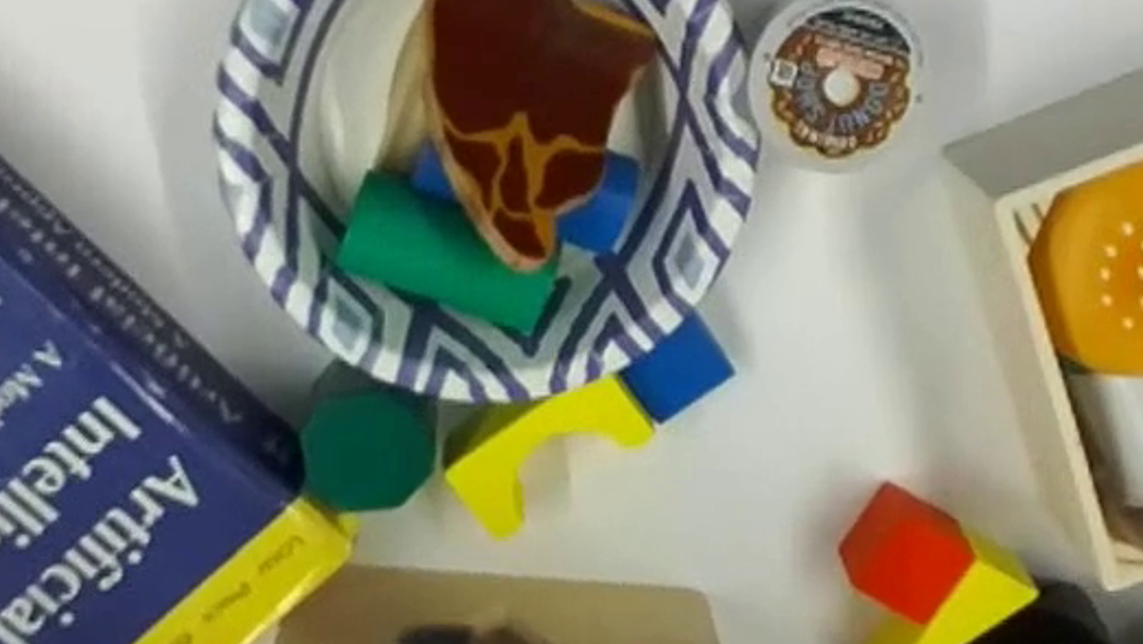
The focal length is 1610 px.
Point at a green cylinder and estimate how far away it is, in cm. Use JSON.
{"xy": [443, 255], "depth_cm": 46.4}
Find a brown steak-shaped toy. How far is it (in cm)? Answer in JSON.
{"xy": [524, 77], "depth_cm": 44.9}
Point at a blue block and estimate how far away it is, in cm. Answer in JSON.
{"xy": [601, 200], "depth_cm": 46.5}
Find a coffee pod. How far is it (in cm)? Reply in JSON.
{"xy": [839, 77], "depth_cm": 43.8}
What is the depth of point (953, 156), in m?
0.483
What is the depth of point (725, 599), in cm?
55.8
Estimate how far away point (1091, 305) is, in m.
0.464
